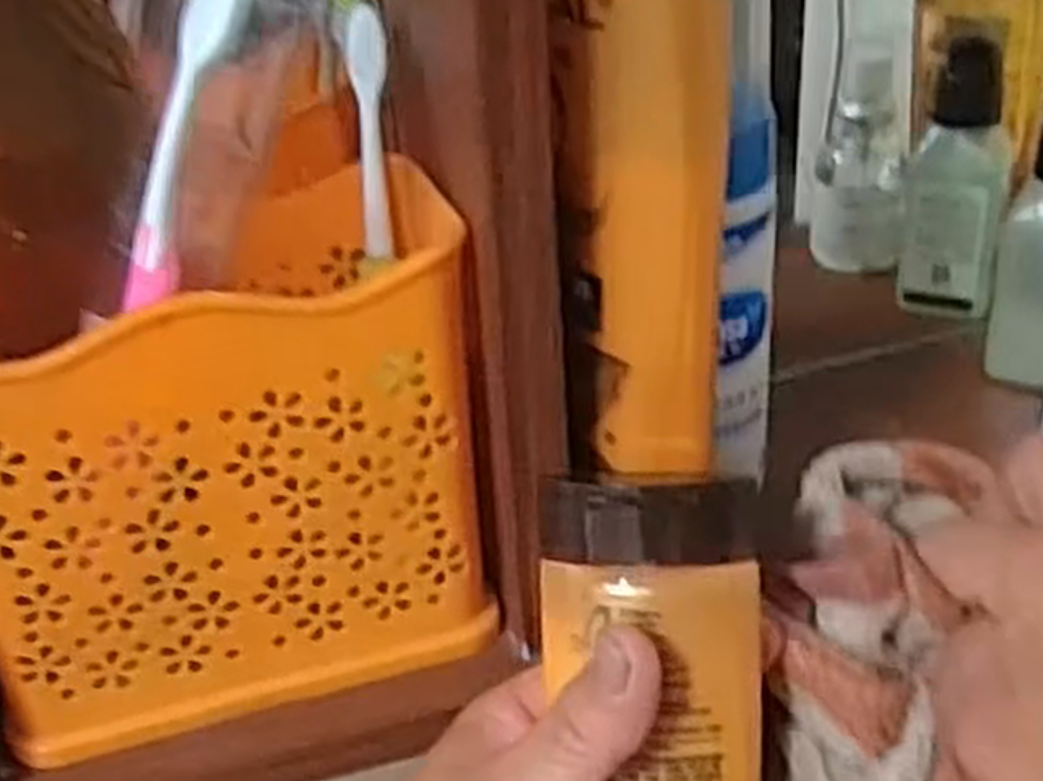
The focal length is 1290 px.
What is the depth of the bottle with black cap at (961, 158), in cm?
44.8
